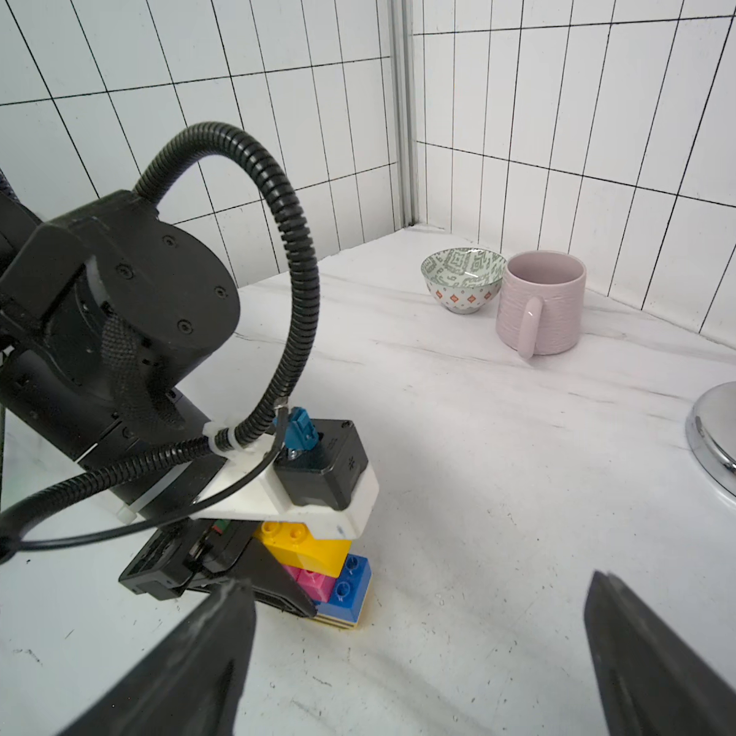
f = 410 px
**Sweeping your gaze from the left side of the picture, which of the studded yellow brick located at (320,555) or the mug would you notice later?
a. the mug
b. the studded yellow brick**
a

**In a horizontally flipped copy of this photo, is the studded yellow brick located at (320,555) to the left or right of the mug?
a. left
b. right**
b

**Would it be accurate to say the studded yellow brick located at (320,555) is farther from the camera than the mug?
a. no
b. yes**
a

